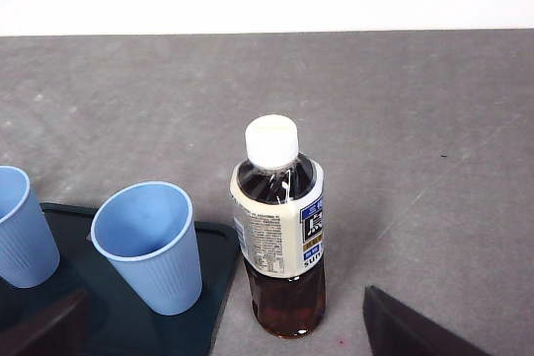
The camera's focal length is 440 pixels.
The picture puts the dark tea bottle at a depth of 29 centimeters.
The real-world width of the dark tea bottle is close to 6 centimeters.
